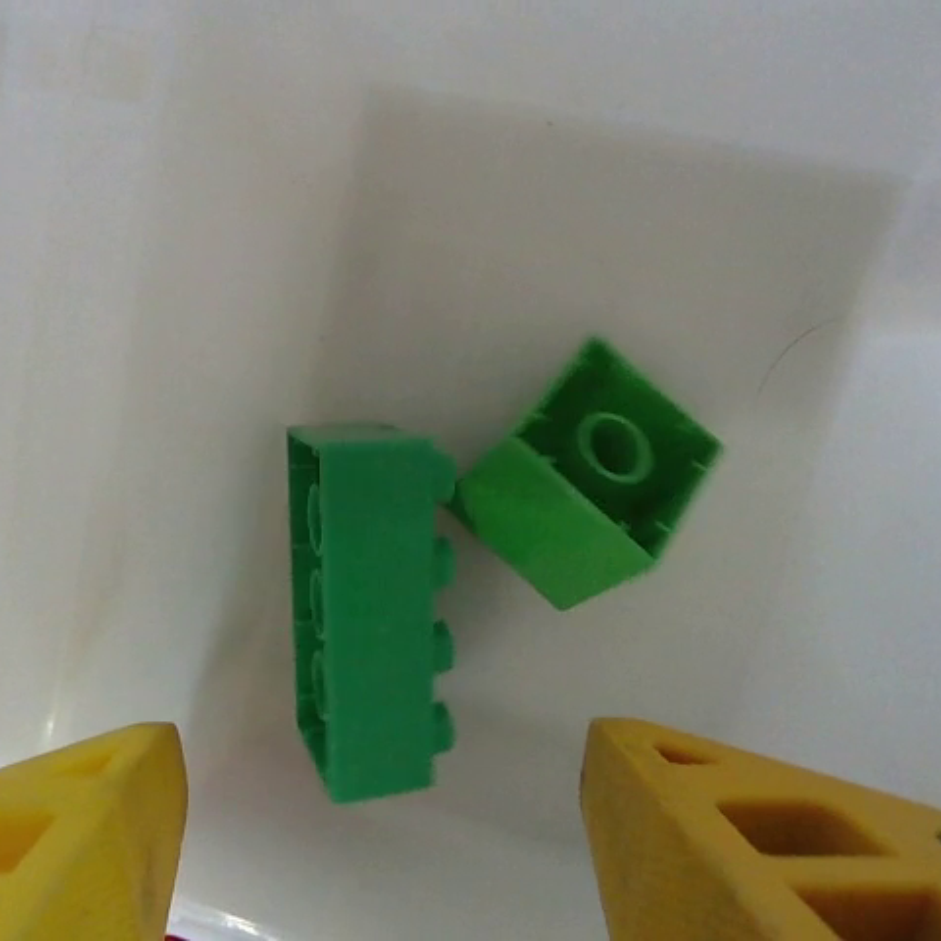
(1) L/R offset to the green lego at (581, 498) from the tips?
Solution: 0.032 meters right
